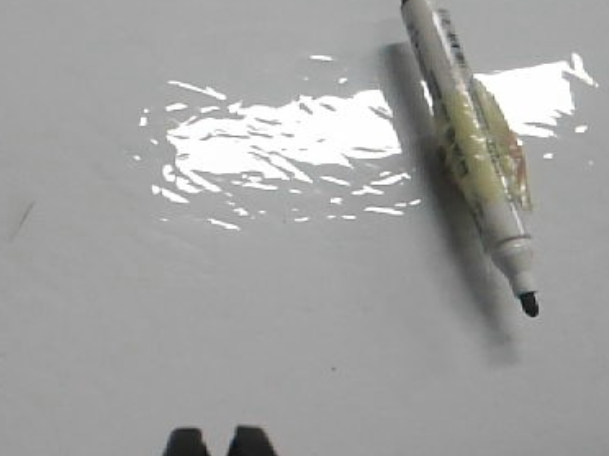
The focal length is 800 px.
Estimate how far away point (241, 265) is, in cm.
27.0
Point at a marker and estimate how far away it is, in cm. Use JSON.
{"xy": [483, 159], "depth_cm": 27.4}
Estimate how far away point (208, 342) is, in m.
0.26
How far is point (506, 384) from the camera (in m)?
0.26
